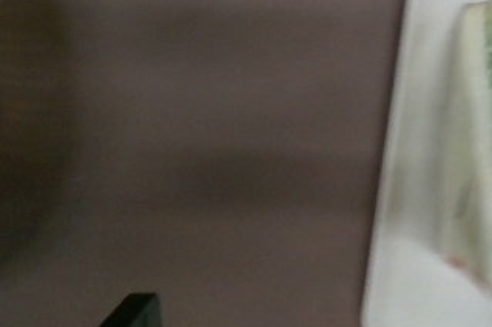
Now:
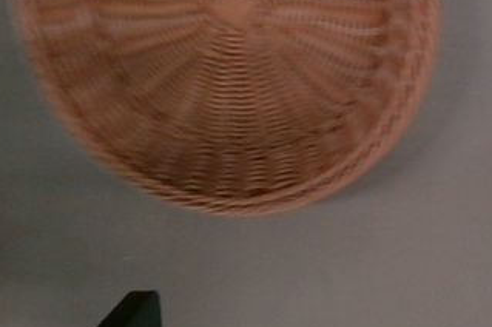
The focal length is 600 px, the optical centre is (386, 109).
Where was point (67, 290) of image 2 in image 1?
out of view
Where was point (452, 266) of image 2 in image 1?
out of view
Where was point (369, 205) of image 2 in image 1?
out of view
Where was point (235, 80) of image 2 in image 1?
out of view
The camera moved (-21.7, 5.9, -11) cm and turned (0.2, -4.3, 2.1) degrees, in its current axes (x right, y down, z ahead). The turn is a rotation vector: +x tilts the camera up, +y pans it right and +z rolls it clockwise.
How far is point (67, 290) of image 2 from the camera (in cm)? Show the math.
Match in image 1: out of view, so can't triangulate
Depth ≈ 52.8 cm
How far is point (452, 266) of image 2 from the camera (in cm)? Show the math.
Match in image 1: out of view, so can't triangulate
Depth ≈ 49.8 cm
